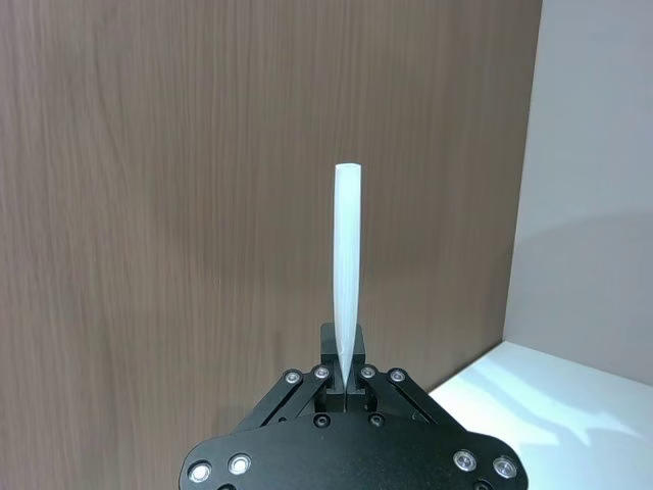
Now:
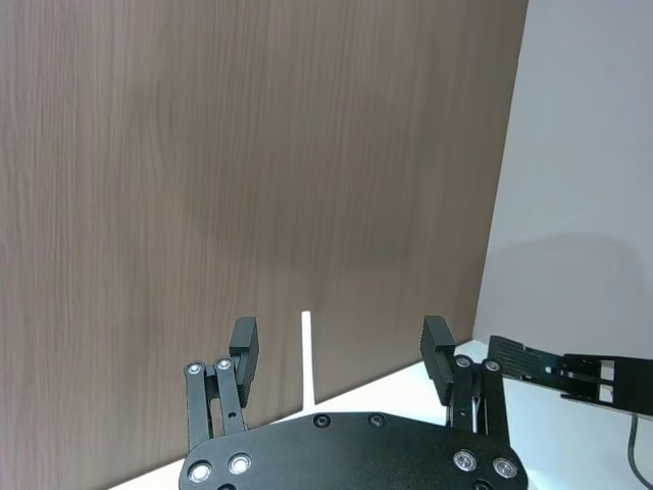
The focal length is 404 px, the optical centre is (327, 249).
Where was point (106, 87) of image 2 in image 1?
[3, 34]
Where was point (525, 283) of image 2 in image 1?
[562, 275]
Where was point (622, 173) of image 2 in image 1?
out of view
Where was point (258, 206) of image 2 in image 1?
[257, 210]
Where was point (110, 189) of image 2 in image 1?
[31, 201]
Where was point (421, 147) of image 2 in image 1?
[447, 123]
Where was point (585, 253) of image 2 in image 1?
[634, 237]
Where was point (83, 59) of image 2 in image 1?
out of view
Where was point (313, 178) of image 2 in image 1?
[326, 167]
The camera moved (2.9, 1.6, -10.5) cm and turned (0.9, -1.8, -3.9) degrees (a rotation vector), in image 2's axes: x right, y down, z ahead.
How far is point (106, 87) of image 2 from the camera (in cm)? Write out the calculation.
Same point in image 1: (3, 34)
Lens distortion: small
With the camera's turn undone = (3, 34) rotated by (-0.9, 1.8, 3.9) degrees = (40, 27)
Parallax in x = 40 - 106 = -66 px
Pixels from centre = 40 - 327 = -287 px
Depth = (focal length * move right - pixels from centre * move ahead) / parallax = (404 * 2.9 - (-287) * (-10.5)) / (-66) = (1171.6 - 3013.5) / (-66) = -1841.9 / (-66) = 27.9 cm
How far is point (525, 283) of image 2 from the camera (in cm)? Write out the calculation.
Same point in image 1: (562, 275)
Lens distortion: small
With the camera's turn undone = (562, 275) rotated by (-0.9, 1.8, 3.9) degrees = (577, 299)
Parallax in x = 577 - 525 = 52 px
Pixels from centre = 577 - 327 = 250 px
Depth = (focal length * move right - pixels from centre * move ahead) / parallax = (404 * 2.9 - 250 * (-10.5)) / 52 = (1171.6 - (-2625)) / 52 = 3796.6 / 52 = 73.0 cm
